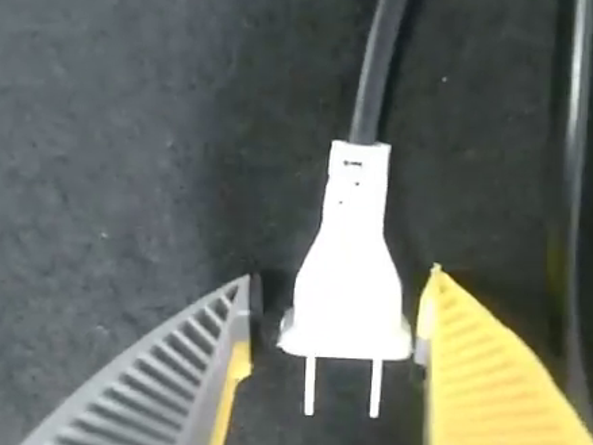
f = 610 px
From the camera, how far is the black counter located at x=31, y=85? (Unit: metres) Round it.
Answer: approx. 0.10 metres
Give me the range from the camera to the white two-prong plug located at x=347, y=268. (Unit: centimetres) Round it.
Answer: approx. 11 centimetres
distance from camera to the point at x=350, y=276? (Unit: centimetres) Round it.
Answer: approx. 11 centimetres
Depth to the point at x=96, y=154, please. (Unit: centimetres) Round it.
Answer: approx. 11 centimetres
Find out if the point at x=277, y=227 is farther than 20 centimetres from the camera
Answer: no
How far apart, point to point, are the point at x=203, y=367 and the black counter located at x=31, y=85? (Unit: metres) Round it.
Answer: approx. 0.05 metres
